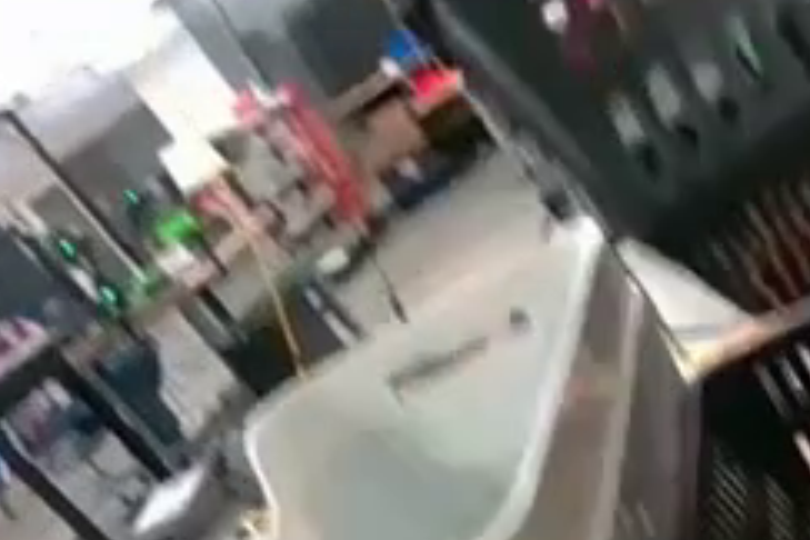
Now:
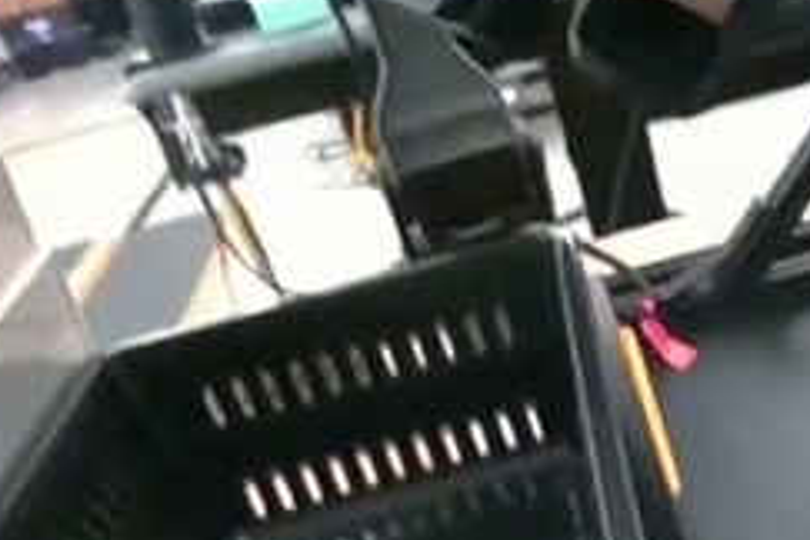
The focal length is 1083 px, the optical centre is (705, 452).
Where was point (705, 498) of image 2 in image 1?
out of view
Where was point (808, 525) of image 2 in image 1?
out of view
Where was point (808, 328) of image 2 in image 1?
out of view
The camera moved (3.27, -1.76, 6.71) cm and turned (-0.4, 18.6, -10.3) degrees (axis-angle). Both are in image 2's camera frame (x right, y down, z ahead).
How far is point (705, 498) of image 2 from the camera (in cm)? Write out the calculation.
Match in image 1: out of view, so can't triangulate
Depth by eye: about 50.1 cm
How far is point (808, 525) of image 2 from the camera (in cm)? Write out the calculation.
Match in image 1: out of view, so can't triangulate
Depth by eye: about 47.1 cm
